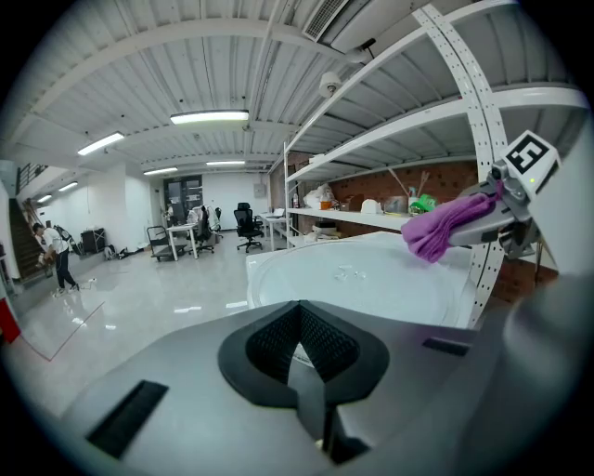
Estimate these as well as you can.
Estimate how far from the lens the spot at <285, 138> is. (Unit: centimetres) It's roughly 341.9 cm from the lens.
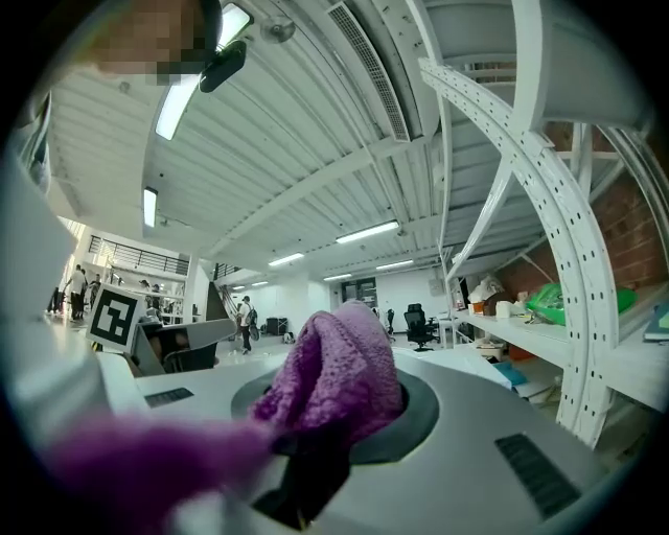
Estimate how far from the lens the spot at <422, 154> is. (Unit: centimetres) It's roughly 160.8 cm from the lens.
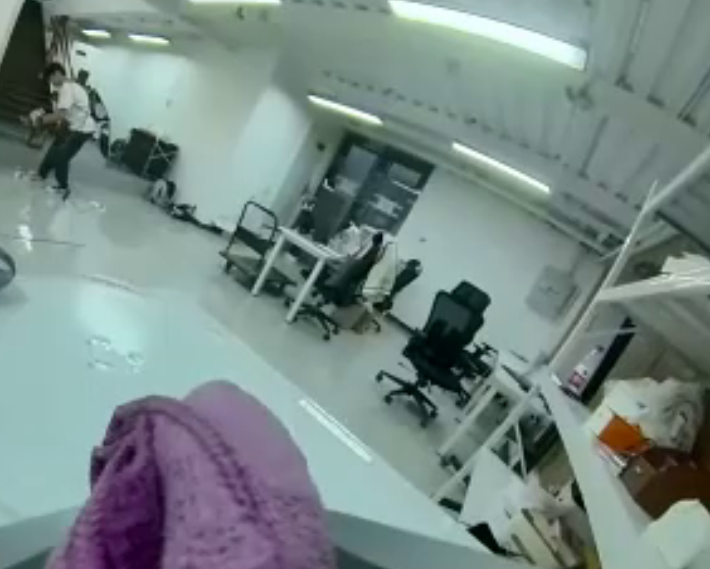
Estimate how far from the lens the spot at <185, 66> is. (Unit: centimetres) It's roughly 502.0 cm from the lens.
